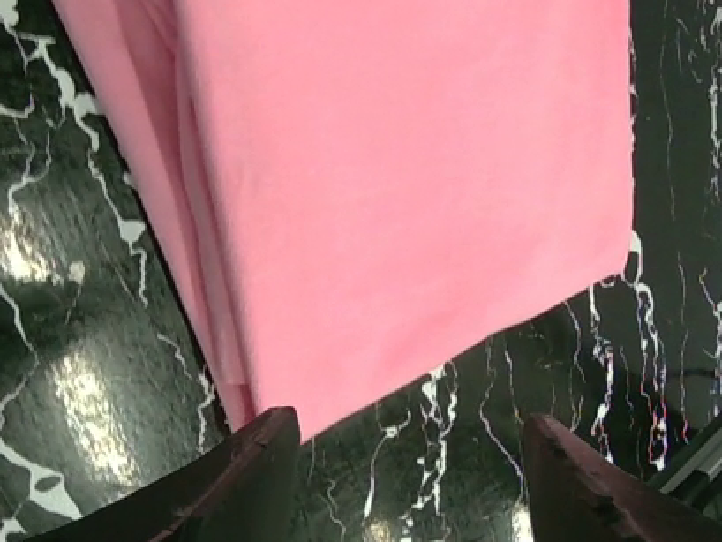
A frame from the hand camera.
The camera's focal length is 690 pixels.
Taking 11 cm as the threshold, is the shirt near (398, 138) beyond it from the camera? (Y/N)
Y

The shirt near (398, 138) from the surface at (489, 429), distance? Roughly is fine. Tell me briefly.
Around 16 cm.

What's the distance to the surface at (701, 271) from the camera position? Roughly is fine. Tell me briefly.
Estimated at 46 cm.

